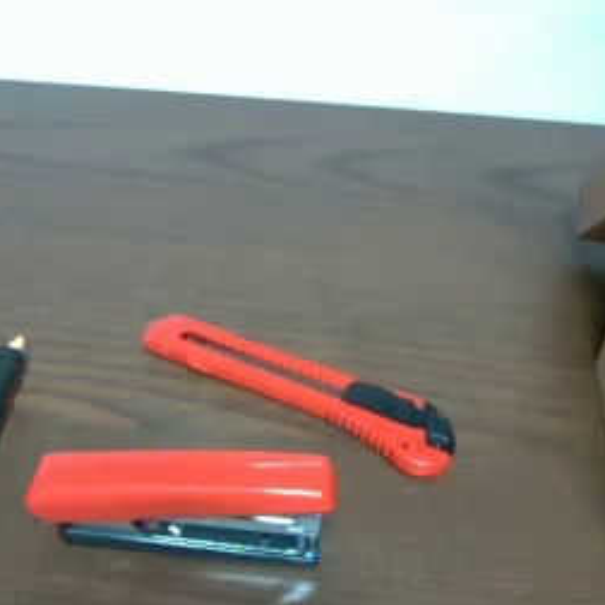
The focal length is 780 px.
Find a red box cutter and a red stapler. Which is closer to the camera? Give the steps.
Red box cutter: pixel (387, 416), depth ≈ 32.0 cm
Red stapler: pixel (217, 505), depth ≈ 25.5 cm
Depths: 25.5 < 32.0
Answer: red stapler
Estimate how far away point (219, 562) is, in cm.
27.7
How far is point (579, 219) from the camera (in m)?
0.42
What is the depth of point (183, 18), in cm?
55.4
